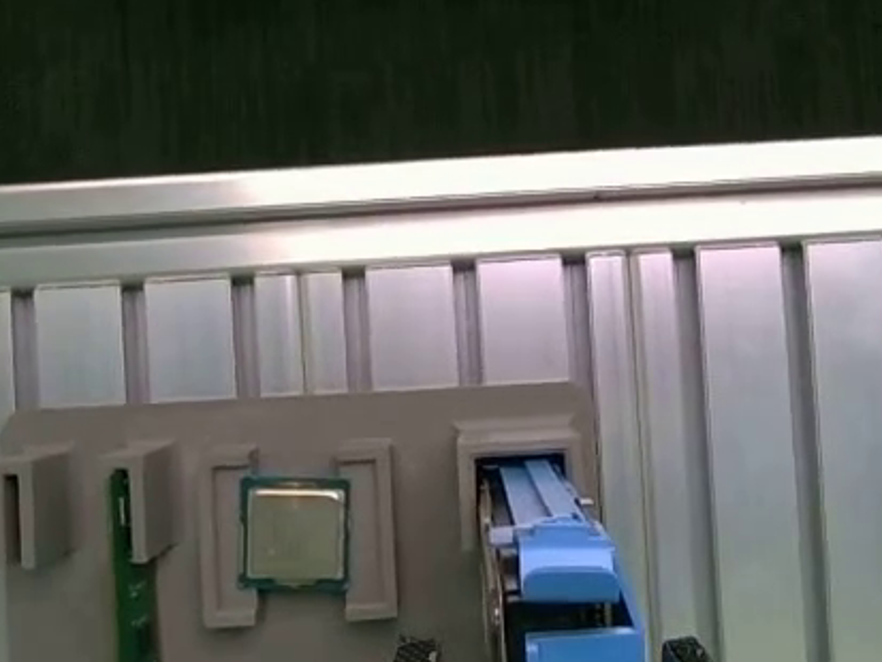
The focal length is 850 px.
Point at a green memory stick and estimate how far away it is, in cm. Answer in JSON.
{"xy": [135, 624], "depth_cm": 27.3}
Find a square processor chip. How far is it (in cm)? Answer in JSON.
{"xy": [297, 532], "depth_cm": 27.8}
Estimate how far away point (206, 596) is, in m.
0.281
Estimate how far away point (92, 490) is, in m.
0.289
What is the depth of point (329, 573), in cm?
27.8
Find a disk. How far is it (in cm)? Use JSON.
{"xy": [562, 633], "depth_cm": 14.4}
